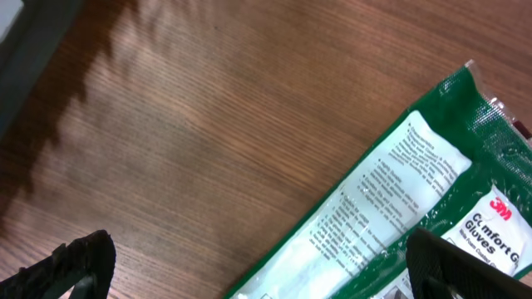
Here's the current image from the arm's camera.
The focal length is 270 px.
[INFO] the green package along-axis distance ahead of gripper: 0.08 m
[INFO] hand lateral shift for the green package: 0.11 m right
